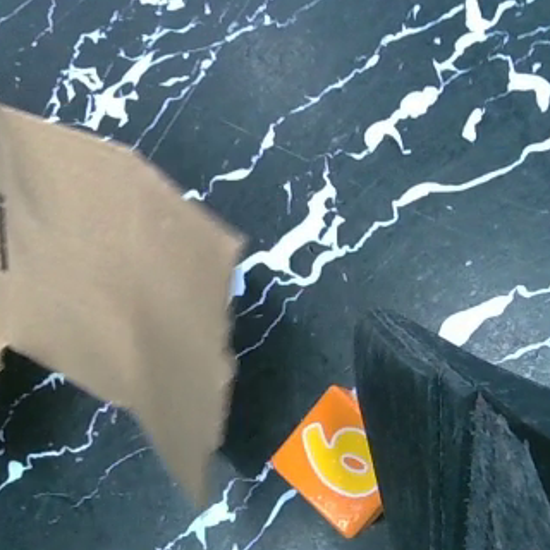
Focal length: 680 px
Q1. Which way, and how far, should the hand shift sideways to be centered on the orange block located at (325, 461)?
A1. right: 4.2 cm

